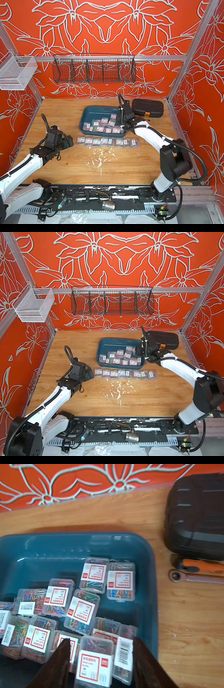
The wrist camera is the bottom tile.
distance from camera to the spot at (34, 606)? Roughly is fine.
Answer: 25 centimetres
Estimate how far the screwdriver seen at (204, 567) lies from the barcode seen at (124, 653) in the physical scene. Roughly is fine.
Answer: 20 centimetres
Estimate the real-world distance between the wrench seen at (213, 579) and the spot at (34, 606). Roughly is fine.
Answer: 35 centimetres
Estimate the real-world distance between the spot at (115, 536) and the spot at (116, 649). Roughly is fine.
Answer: 17 centimetres
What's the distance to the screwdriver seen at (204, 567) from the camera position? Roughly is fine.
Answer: 24 centimetres
